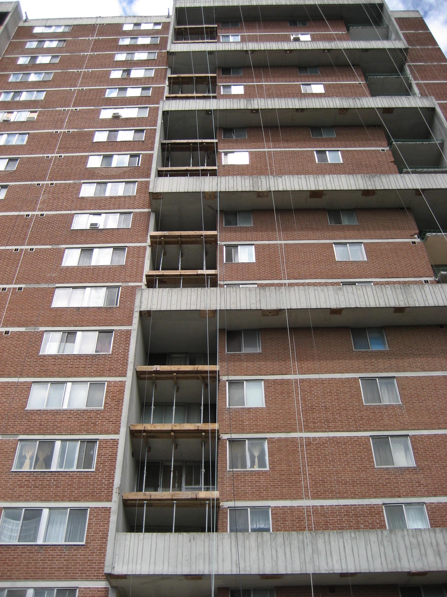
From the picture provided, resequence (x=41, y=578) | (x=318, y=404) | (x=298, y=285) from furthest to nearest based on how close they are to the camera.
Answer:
(x=298, y=285) → (x=318, y=404) → (x=41, y=578)

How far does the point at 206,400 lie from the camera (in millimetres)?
21719

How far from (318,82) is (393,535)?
1114 inches

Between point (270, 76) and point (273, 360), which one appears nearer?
point (273, 360)

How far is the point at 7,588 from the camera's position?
51.4ft

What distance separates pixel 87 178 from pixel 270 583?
70.7 ft

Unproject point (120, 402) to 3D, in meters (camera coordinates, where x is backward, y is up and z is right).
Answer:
(-19.50, -3.96, -3.94)

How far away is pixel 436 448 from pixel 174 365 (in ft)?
36.5

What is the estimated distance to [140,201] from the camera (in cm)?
2672

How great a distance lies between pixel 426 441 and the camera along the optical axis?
61.2 feet

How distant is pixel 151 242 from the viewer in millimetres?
24984

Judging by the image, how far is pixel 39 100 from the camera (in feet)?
109

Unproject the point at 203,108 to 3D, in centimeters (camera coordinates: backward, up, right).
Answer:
(-3055, 1134, -117)

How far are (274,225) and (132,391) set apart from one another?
11.2 m

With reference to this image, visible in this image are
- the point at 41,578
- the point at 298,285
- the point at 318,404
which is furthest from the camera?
the point at 298,285

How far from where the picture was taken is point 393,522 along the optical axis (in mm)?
17062

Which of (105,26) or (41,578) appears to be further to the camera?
(105,26)

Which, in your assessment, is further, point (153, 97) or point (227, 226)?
point (153, 97)

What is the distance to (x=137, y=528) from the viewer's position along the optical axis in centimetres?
1897

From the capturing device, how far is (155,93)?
110 ft

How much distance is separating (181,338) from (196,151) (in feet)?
42.7

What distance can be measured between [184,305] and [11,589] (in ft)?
37.5

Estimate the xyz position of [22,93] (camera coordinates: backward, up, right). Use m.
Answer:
(-34.00, 13.63, -13.37)
